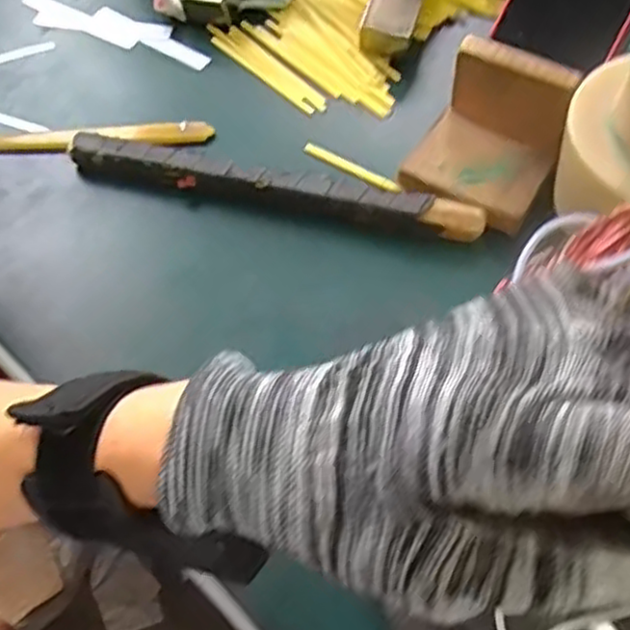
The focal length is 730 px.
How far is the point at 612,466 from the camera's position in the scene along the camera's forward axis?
0.151 metres

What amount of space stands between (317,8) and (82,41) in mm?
180

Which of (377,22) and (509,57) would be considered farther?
(377,22)

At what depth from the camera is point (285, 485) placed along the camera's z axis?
19.0 centimetres

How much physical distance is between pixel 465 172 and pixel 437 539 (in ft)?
1.070

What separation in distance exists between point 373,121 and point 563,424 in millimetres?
385

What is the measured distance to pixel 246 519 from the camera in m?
0.200

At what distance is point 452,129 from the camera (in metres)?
0.481

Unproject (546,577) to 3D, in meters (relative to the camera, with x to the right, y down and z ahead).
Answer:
(0.054, 0.061, 0.169)

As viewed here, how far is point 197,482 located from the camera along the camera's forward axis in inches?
7.93

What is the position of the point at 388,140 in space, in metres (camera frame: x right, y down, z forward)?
(0.050, -0.118, 0.499)

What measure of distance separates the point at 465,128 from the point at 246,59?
17.6 centimetres

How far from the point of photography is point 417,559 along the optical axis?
0.174 metres

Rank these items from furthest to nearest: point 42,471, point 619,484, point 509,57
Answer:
point 509,57, point 42,471, point 619,484

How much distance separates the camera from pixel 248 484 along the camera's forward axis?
0.197 m

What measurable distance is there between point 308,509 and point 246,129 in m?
0.369

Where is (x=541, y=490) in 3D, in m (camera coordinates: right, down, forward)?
(0.049, 0.038, 0.158)

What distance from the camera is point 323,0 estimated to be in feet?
1.874

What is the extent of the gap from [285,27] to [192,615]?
798mm

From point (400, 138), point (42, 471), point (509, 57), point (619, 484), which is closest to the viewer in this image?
point (619, 484)

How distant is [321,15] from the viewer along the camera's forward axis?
1.846 ft

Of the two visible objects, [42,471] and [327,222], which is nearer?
[42,471]

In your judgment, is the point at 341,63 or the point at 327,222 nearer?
the point at 327,222
